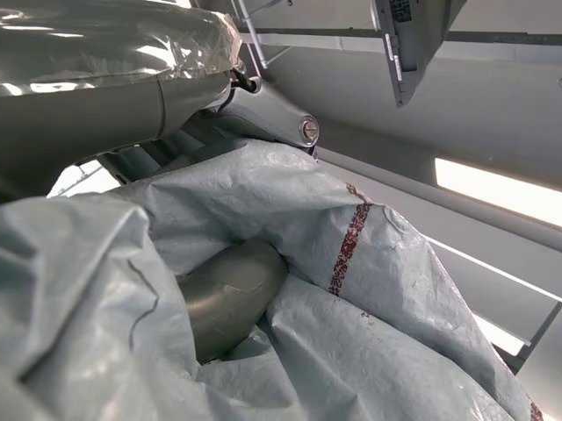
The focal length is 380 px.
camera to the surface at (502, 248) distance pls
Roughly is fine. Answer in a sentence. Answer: The camera is separated from the surface at (502, 248) by 2.61 meters.
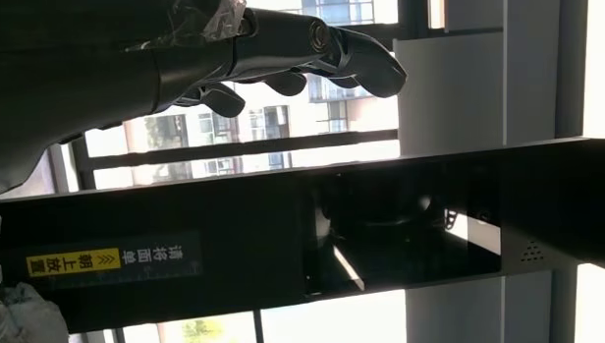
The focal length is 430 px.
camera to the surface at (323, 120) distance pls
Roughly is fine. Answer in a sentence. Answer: The camera is separated from the surface at (323, 120) by 2.84 meters.
